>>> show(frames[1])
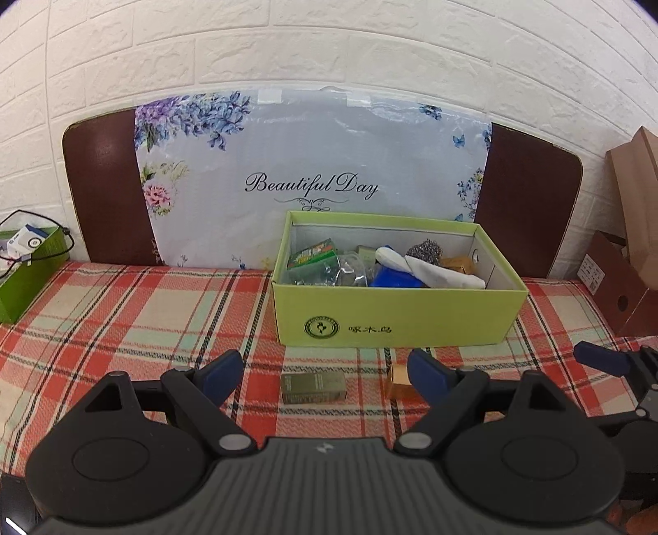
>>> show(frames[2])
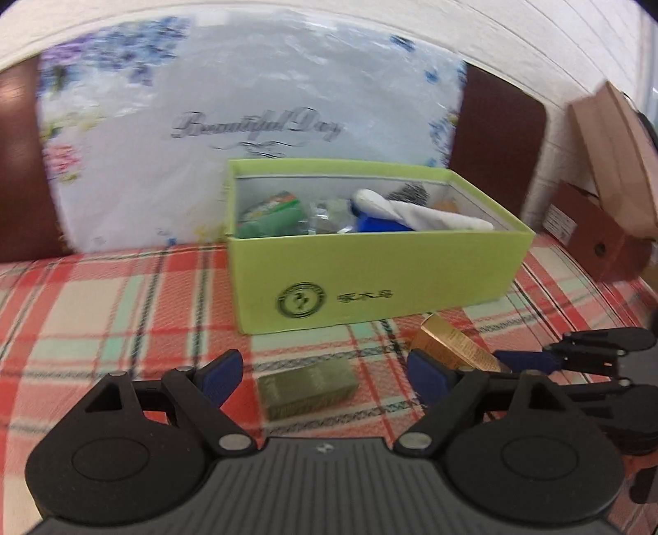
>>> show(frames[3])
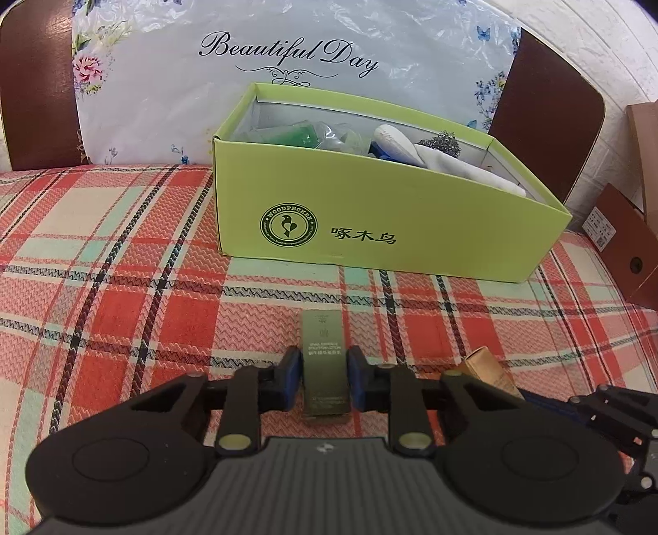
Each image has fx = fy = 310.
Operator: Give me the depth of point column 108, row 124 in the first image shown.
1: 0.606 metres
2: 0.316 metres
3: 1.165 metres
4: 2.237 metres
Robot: 2
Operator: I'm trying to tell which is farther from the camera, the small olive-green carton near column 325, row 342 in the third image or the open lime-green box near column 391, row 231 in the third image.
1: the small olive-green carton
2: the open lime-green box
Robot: 2
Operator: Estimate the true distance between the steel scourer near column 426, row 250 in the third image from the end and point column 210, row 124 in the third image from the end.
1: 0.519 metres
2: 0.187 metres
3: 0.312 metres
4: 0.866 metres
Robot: 3
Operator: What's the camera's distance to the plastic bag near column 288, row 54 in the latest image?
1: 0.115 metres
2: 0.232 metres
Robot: 2
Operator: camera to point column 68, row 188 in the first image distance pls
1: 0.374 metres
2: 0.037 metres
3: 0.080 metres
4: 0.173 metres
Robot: 1
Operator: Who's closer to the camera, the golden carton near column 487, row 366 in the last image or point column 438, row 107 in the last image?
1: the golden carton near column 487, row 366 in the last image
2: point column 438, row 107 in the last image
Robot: 1
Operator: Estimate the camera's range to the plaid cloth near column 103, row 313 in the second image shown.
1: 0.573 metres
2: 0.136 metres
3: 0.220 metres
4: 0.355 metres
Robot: 3
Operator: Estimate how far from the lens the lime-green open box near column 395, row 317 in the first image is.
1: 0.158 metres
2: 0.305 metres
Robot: 2
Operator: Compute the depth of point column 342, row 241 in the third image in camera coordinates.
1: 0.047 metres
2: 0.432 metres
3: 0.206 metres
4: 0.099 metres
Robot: 3
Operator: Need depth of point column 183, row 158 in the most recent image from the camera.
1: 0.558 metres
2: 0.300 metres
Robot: 2
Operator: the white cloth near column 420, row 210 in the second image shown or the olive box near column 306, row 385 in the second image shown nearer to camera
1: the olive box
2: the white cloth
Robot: 1
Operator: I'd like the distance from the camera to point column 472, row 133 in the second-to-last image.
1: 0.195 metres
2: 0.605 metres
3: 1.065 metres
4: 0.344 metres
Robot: 4
